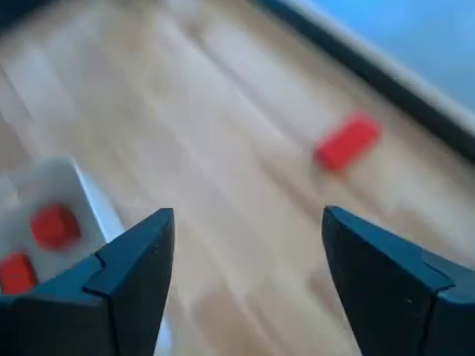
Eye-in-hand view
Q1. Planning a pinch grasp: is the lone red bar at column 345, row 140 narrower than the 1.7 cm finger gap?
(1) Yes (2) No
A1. (2)

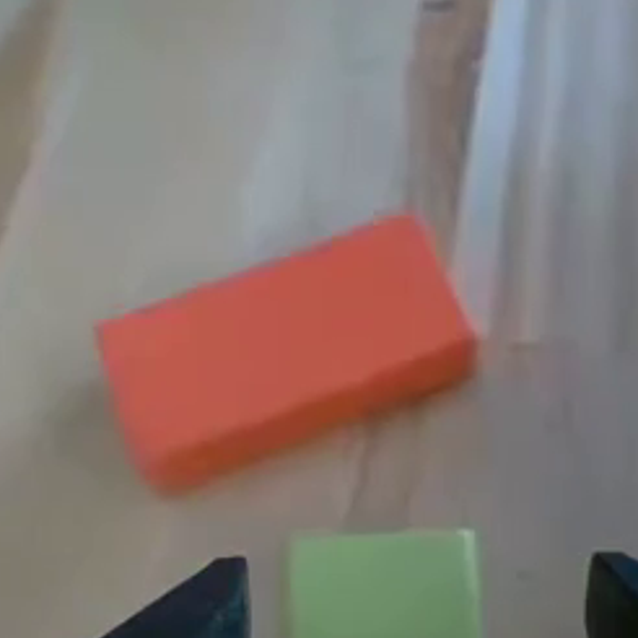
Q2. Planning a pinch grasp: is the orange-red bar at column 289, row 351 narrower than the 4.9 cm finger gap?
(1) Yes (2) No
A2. (1)

